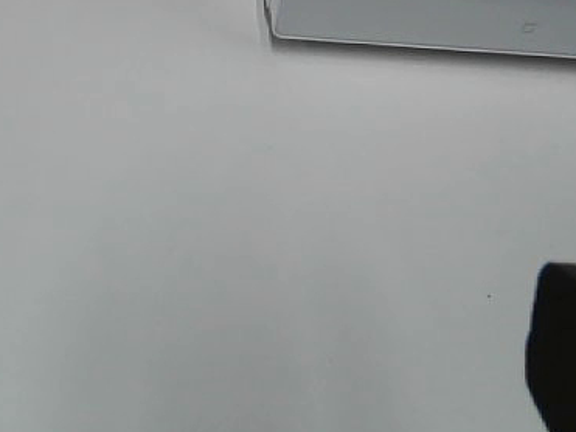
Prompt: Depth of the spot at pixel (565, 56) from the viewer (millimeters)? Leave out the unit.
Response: 559

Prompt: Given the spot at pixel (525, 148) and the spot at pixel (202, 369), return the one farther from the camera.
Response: spot at pixel (525, 148)

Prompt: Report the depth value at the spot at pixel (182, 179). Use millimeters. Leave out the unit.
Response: 452

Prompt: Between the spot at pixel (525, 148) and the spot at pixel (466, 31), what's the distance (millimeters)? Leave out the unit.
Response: 91

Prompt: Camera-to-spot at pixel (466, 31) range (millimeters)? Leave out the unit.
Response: 532

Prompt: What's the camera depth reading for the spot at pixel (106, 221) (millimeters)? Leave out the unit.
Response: 426

